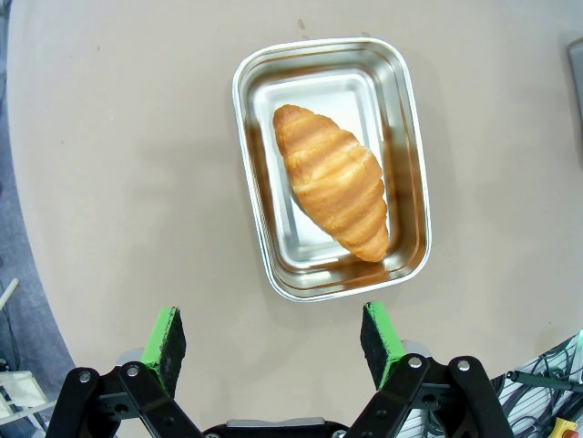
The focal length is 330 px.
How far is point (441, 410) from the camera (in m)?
0.090
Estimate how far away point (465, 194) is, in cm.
29.3
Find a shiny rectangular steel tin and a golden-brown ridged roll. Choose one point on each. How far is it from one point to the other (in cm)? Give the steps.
Shiny rectangular steel tin: at (352, 81), depth ≈ 26.7 cm
Golden-brown ridged roll: at (334, 173), depth ≈ 24.9 cm
Offset in the image plane ≈ 8.8 cm
Depth offset = 26.7 − 24.9 = 1.8 cm
Distance = √(offset in the image plane² + depth offset²) = √(8.8² + 1.8²) = 9.0 cm
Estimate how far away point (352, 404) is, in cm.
33.5
